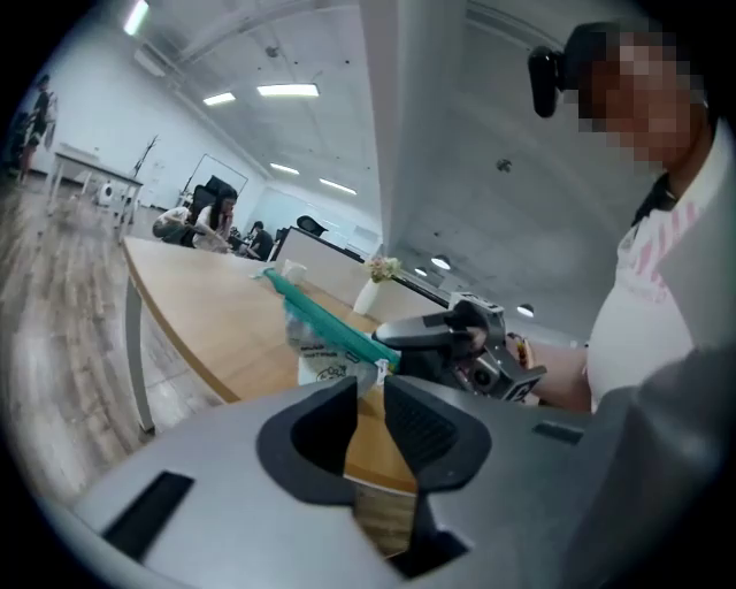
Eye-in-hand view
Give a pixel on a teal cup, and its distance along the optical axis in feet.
I can't find the teal cup in this picture.
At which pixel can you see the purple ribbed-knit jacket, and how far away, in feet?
I can't spot any purple ribbed-knit jacket.
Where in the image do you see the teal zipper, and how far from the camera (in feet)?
(326, 323), 0.5 feet
